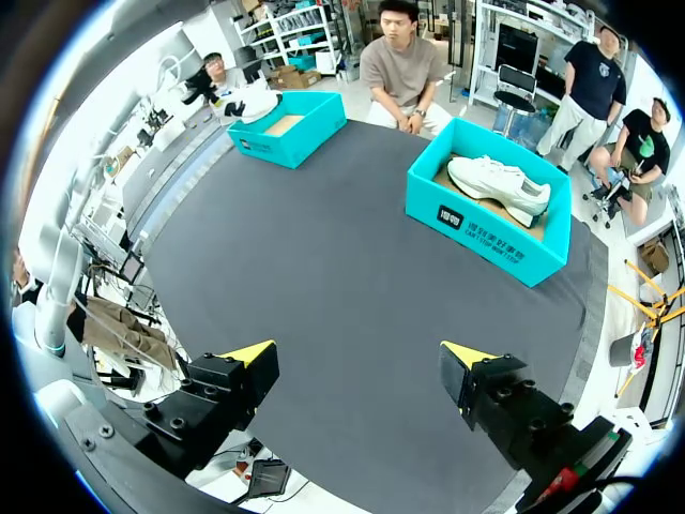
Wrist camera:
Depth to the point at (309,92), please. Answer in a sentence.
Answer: Relative to the camera, the point at (309,92) sits at a depth of 67.5 centimeters.
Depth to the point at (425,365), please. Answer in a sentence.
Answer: Relative to the camera, the point at (425,365) sits at a depth of 39.8 centimeters.
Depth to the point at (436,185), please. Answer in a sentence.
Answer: Relative to the camera, the point at (436,185) sits at a depth of 39.6 centimeters.
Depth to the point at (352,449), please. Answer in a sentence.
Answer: Relative to the camera, the point at (352,449) sits at a depth of 34.5 centimeters.
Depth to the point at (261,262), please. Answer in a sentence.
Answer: Relative to the camera, the point at (261,262) sits at a depth of 54.3 centimeters.
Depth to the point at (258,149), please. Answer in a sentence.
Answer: Relative to the camera, the point at (258,149) sits at a depth of 67.7 centimeters.
